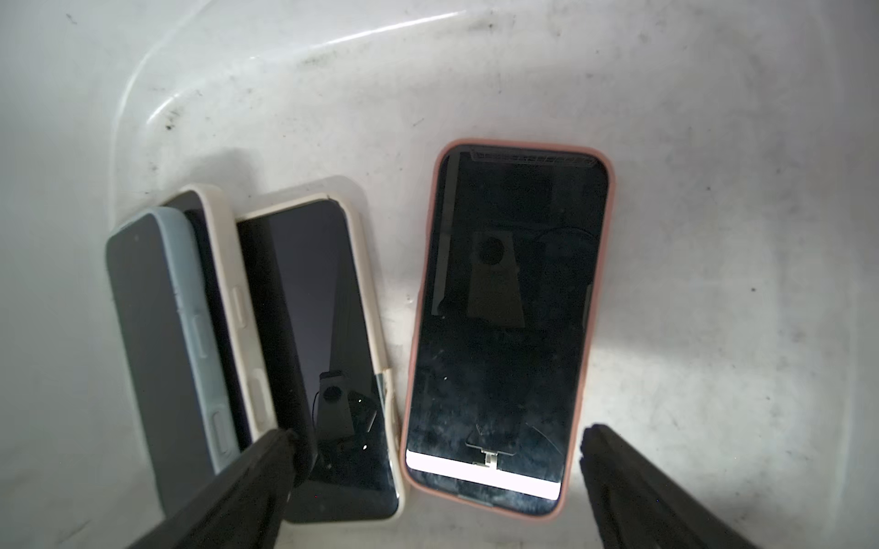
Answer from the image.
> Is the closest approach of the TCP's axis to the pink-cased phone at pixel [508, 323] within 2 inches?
Yes
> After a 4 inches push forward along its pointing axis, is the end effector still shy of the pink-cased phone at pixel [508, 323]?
No
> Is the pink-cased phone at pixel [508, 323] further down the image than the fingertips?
No
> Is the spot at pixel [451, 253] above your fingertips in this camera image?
Yes
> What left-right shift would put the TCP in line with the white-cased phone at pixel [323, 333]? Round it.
2 inches to the left
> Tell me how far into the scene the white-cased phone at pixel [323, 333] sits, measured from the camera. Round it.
~6 inches
